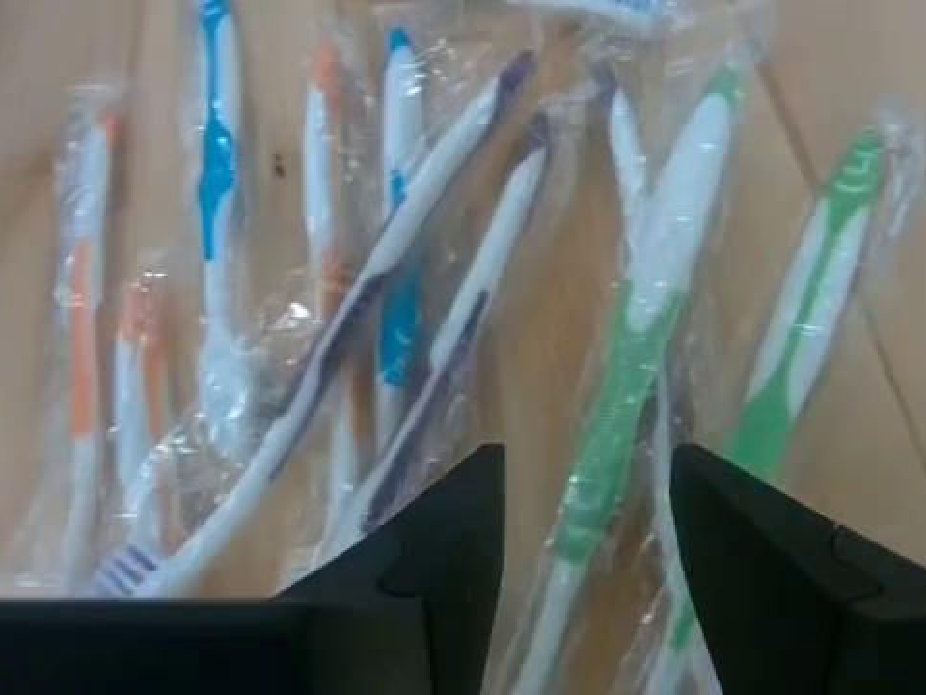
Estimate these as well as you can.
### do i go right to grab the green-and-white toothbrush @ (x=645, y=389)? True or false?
true

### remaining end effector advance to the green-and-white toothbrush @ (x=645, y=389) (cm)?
3.2 cm

